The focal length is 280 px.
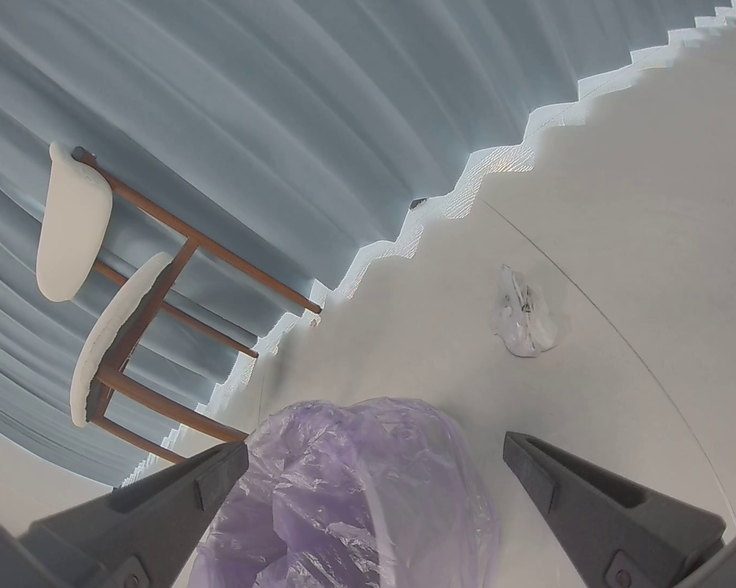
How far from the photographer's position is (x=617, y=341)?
257 millimetres

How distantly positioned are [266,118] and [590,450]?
691mm

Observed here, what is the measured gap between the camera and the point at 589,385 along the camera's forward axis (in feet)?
0.845

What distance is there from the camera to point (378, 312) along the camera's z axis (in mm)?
605

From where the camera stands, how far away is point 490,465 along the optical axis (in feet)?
0.951

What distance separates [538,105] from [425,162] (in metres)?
0.351

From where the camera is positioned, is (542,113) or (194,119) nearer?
(194,119)

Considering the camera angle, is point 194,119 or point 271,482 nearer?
point 271,482

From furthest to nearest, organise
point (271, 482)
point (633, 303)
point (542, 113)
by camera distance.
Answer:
1. point (542, 113)
2. point (633, 303)
3. point (271, 482)

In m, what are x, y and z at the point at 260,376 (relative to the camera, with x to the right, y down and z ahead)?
(-0.348, 0.263, 0.844)

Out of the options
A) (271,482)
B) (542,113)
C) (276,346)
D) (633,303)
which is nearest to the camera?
(271,482)

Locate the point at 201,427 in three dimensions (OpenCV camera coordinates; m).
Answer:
(-0.275, 0.214, 0.388)

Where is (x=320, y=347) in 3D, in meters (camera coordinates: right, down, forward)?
(-0.122, 0.135, 0.694)

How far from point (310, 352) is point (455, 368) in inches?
16.76

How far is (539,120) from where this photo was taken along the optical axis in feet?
1.821

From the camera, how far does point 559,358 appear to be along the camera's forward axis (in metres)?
0.300

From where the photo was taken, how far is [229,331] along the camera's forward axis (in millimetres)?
876

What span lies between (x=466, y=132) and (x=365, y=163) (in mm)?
249

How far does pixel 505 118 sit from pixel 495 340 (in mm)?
468

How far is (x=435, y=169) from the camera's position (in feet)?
1.845

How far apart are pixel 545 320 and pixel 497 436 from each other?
159mm

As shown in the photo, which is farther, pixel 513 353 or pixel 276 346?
pixel 276 346

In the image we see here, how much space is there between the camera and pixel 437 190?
612mm
